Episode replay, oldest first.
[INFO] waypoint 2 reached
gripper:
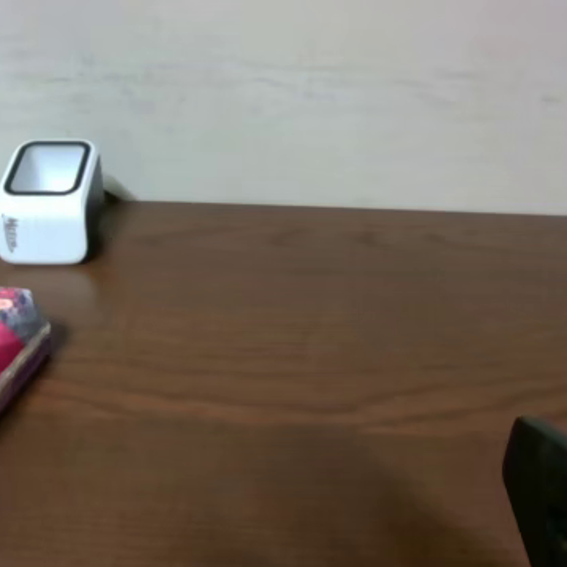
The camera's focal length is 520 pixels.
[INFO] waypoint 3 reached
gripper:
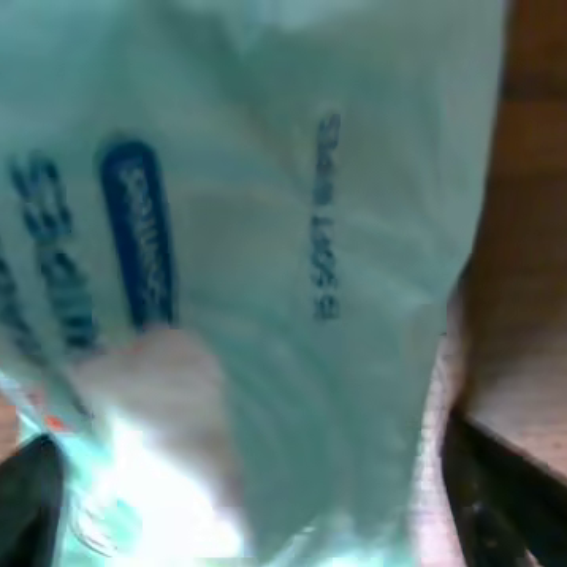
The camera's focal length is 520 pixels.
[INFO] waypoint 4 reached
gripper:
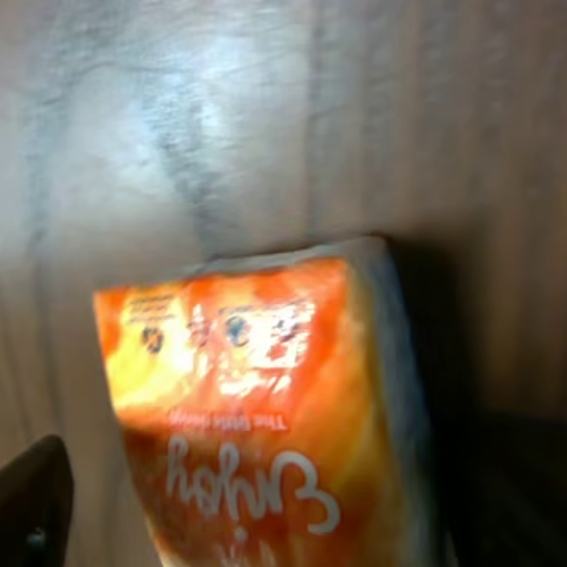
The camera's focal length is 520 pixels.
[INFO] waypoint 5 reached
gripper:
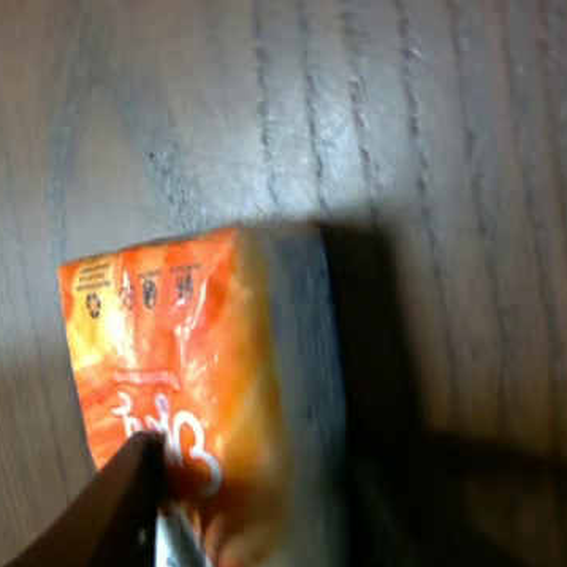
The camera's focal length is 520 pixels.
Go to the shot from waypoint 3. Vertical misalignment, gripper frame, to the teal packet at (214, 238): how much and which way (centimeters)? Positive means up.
4.8
